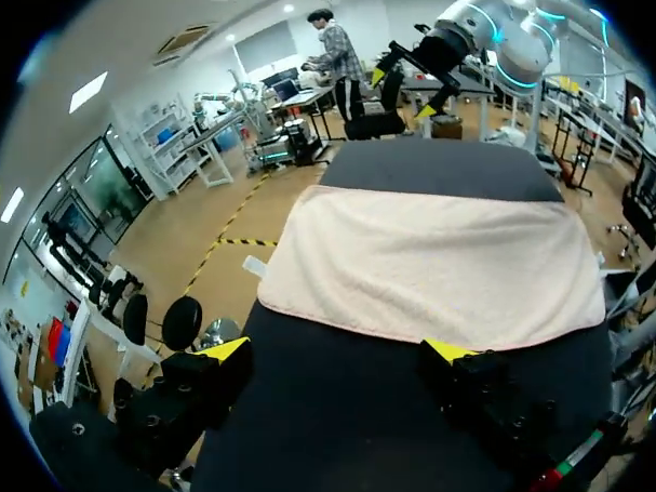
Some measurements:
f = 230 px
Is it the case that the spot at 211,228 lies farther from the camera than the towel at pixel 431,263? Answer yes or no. yes
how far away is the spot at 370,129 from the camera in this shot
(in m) 1.658 m
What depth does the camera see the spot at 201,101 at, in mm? 1708 mm
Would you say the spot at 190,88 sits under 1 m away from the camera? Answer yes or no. no
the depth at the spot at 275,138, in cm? 223.6 cm
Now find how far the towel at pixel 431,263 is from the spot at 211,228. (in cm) 206.6 cm
